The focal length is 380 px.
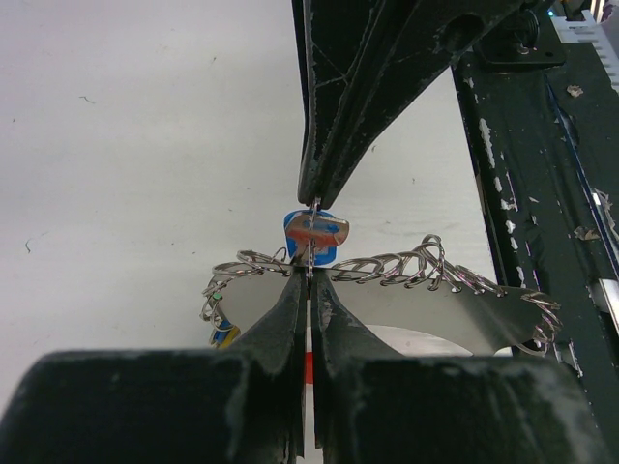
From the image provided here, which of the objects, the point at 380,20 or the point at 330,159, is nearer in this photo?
the point at 380,20

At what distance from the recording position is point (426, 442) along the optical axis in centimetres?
2.9

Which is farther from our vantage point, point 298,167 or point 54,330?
point 298,167

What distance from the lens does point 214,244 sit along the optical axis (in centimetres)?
24.7

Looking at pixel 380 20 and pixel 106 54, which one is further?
pixel 106 54

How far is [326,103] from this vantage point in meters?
0.10

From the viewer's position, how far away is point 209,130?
29.2cm

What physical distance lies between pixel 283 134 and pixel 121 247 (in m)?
0.14

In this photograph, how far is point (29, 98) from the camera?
0.31 meters

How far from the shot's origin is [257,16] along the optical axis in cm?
35.6

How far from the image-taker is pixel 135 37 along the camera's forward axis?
1.139 feet

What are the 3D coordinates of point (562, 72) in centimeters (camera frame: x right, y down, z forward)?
(20.2, -13.1, 30.5)

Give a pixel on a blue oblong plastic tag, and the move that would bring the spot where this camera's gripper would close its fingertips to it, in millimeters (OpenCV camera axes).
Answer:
[325, 255], offset (6, -9, 4)

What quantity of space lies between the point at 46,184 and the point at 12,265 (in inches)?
2.51

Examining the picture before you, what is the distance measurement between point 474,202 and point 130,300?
0.23m

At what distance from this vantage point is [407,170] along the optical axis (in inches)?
10.65

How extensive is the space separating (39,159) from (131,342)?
17.0 cm

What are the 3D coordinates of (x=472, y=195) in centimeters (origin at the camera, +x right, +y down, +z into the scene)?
(10.8, -2.5, 26.0)
